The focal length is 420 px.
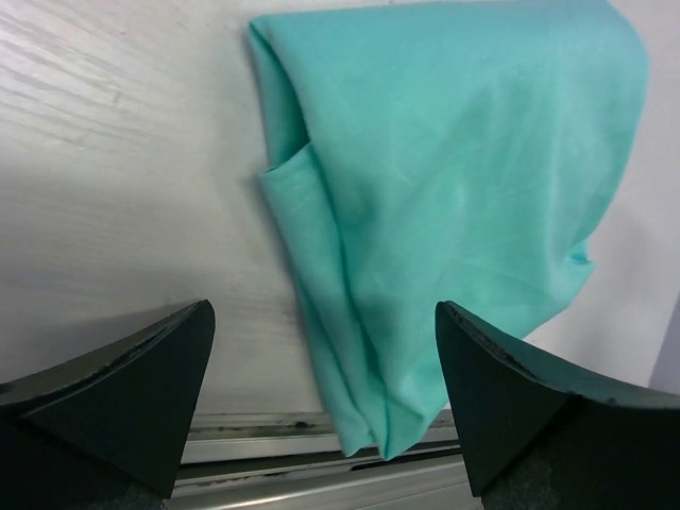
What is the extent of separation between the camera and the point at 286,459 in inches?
7.62

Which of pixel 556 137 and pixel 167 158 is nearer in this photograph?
pixel 167 158

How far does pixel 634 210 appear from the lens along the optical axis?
1.287 ft

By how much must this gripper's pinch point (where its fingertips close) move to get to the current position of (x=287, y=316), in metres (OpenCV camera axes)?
(-0.016, 0.006, 0.022)

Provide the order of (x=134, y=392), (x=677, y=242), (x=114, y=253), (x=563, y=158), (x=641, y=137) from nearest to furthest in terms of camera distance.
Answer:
(x=134, y=392) < (x=114, y=253) < (x=563, y=158) < (x=641, y=137) < (x=677, y=242)

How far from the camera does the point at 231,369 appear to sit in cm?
16.1

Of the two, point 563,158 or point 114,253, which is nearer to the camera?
point 114,253

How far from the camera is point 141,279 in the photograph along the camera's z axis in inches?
5.25

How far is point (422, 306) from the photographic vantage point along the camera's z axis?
0.18m

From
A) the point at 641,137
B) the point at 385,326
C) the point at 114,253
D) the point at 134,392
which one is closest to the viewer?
the point at 134,392

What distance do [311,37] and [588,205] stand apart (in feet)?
0.66

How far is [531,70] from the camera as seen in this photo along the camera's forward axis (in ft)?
0.56

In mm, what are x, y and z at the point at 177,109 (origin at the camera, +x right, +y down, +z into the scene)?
(-49, -46, 128)

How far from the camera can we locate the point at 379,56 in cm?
13.9

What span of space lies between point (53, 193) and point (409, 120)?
0.11 m

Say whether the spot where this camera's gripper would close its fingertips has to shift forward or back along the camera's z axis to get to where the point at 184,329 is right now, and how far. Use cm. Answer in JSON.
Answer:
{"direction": "back", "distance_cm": 2.8}

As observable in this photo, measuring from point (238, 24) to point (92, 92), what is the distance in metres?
0.05

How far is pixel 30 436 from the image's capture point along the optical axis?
0.06 meters

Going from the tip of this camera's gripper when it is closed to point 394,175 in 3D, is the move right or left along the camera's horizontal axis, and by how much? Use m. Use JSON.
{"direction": "right", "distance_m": 0.025}

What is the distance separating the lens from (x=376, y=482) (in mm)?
237

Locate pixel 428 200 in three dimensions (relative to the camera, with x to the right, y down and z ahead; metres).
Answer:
(0.036, -0.024, 0.167)

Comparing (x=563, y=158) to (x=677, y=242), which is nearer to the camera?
(x=563, y=158)

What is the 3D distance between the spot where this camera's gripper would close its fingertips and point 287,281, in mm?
25

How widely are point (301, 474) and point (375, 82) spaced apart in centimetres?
17.9

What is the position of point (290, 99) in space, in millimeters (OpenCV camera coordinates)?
(-16, -54, 141)

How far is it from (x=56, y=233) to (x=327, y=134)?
8.4 cm

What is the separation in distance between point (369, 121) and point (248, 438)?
13.5cm
